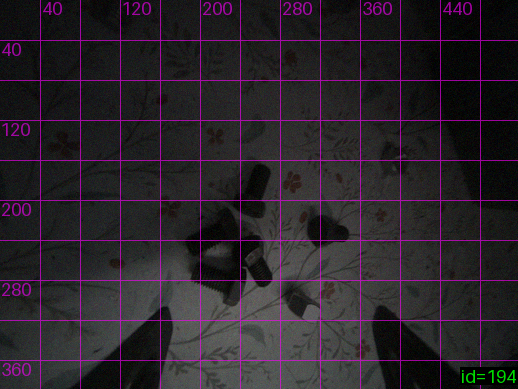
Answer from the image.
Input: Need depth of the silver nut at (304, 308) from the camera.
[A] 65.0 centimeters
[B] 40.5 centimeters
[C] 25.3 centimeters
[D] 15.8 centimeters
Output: [D] 15.8 centimeters
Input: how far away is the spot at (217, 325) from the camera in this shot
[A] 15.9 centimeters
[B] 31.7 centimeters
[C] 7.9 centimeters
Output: [A] 15.9 centimeters
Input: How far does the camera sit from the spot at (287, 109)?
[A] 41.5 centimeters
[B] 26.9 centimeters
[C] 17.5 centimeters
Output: [C] 17.5 centimeters
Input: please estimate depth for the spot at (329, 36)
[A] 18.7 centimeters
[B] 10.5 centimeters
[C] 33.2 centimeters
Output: [A] 18.7 centimeters
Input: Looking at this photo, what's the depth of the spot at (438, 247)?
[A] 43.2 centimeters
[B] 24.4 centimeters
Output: [B] 24.4 centimeters
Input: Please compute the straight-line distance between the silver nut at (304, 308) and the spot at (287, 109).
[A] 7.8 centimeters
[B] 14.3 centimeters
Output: [B] 14.3 centimeters
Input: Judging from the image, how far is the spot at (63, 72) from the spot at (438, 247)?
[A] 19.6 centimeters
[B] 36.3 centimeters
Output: [B] 36.3 centimeters
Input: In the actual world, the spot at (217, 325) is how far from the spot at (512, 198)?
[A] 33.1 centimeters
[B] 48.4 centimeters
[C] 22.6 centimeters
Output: [A] 33.1 centimeters
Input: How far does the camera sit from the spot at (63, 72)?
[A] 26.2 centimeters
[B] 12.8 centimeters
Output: [B] 12.8 centimeters
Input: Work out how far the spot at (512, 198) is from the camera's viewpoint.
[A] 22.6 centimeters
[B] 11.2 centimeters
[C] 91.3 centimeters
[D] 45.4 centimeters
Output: [A] 22.6 centimeters
